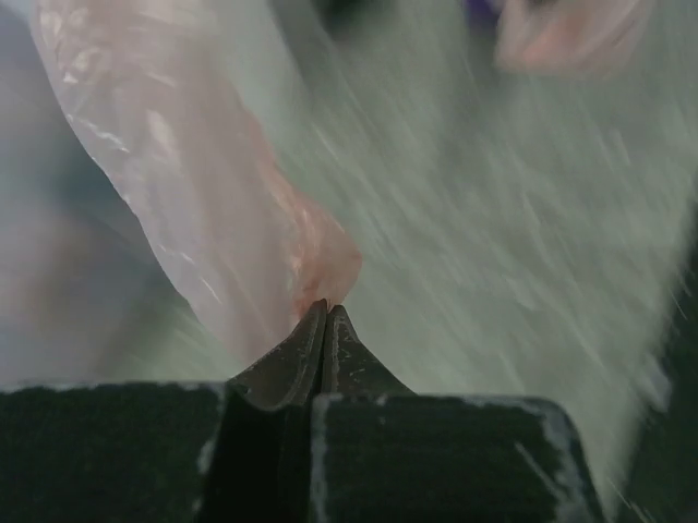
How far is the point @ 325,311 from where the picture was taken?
About 138 mm

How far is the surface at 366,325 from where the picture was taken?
About 464 mm

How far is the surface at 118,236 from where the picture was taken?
About 403 mm

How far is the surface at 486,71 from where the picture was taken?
About 520 mm

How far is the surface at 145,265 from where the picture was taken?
About 431 mm

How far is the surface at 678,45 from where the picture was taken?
About 454 mm

